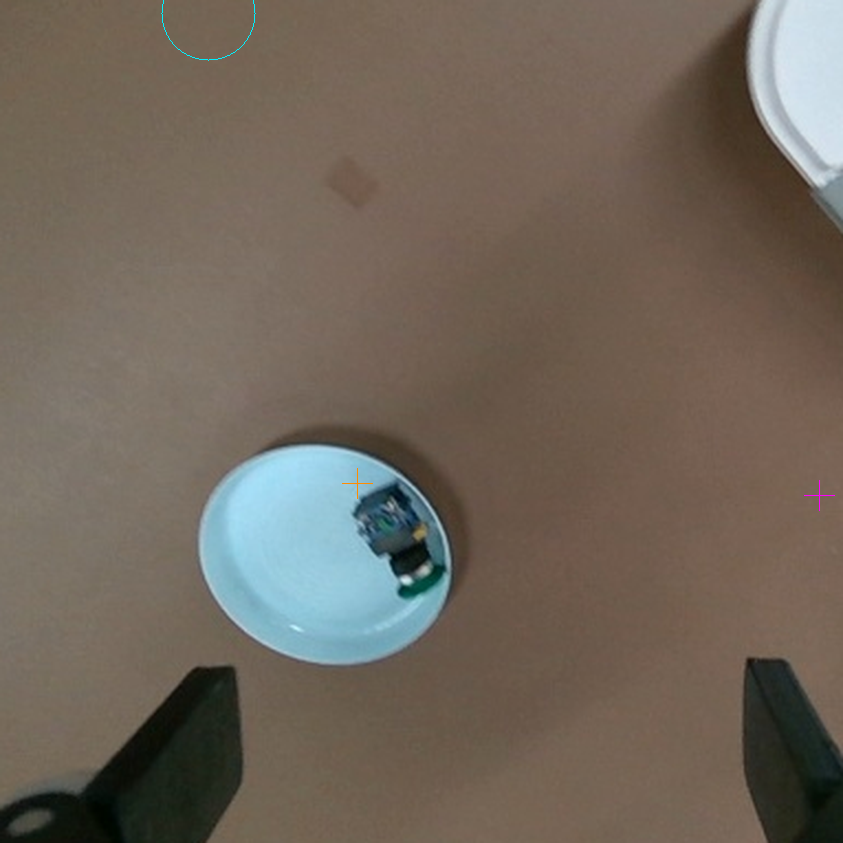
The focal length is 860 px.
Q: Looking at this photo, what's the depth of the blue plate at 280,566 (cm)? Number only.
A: 64.8
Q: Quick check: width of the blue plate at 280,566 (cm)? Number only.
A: 18.5
